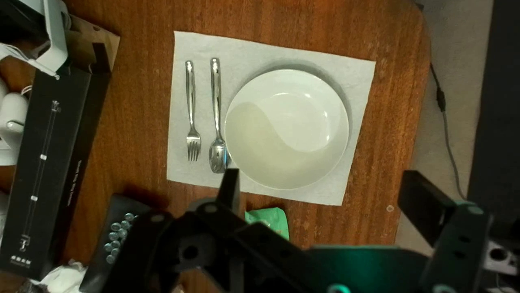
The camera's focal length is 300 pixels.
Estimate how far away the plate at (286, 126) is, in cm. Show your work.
Physical span ≈ 21.6 cm
Opposite edges: (224, 129), (348, 129)
Span in the image = 348 - 224 = 124 px
Distance = focal length * physical span / span in the image = 300 * 21.6 / 124 = 52.3 cm
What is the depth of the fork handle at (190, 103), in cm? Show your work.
Physical span ≈ 11.8 cm
Opposite edges: (189, 60), (192, 127)
Span in the image = sqrt((192 - 189)^2 + (127 - 60)^2) = 67 px
Distance = focal length * physical span / span in the image = 300 * 11.8 / 67 = 52.8 cm
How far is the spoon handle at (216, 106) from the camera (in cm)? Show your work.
Physical span ≈ 14.1 cm
Opposite edges: (215, 58), (218, 137)
Span in the image = sqrt((218 - 215)^2 + (137 - 58)^2) = 79 px
Distance = focal length * physical span / span in the image = 300 * 14.1 / 79 = 53.5 cm
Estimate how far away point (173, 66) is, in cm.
52.5
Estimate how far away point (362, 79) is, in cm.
51.8
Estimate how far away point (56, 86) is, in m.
0.464
